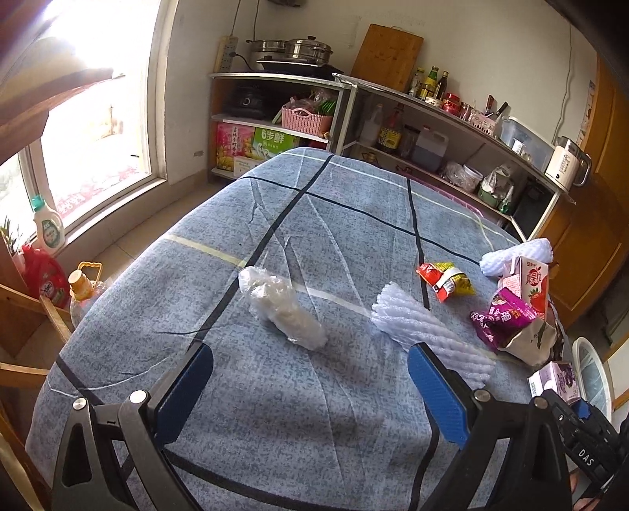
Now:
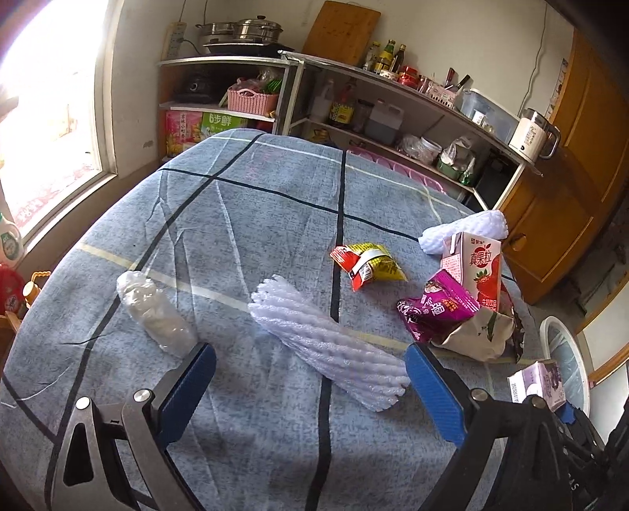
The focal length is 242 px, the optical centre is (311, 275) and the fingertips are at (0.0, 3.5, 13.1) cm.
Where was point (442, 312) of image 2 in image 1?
[509, 319]
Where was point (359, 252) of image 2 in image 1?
[442, 269]
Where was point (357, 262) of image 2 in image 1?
[441, 278]
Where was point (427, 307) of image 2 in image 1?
[498, 315]
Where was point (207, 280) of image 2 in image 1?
[321, 283]
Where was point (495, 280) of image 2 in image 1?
[543, 296]
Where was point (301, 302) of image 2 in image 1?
[417, 304]
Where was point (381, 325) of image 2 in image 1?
[460, 331]
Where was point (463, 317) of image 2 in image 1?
[524, 324]
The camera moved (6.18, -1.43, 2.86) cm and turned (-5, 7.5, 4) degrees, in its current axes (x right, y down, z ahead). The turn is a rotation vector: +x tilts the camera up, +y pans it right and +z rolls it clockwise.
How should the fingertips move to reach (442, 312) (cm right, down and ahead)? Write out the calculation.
In image 1: (509, 319)
Lens distortion: too large to triangulate
Depth by eye ≈ 15.6 cm
Right of the camera ≈ 9.4 cm
Down from the camera ≈ 2.7 cm
Offset = (right, down, depth) - fingertips = (9.4, 2.7, 15.6) - (0.0, 3.5, 13.1) = (9.4, -0.8, 2.5) cm
Between the fingers? no
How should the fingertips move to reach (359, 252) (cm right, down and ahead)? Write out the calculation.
In image 1: (442, 269)
Lens distortion: too large to triangulate
Depth by eye ≈ 20.9 cm
Right of the camera = (x - centre x) × depth / focal length = (359 - 311) × 20.9 / 242 = 4.1 cm
Down from the camera = (y - centre y) × depth / focal length = (252 - 275) × 20.9 / 242 = -2.0 cm
Offset = (right, down, depth) - fingertips = (4.1, -2.0, 20.9) - (0.0, 3.5, 13.1) = (4.1, -5.5, 7.8) cm
Between the fingers? no
